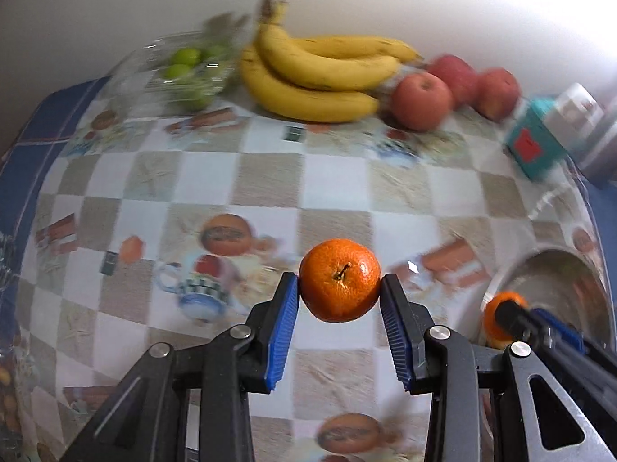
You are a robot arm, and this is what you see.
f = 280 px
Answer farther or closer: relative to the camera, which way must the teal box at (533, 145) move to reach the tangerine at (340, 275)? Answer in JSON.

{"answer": "closer"}

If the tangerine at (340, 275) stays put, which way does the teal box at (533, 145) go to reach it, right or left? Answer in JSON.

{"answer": "left"}

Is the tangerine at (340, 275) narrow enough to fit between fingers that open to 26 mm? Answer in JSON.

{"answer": false}

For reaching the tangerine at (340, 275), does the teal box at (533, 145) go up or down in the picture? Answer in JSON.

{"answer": "down"}

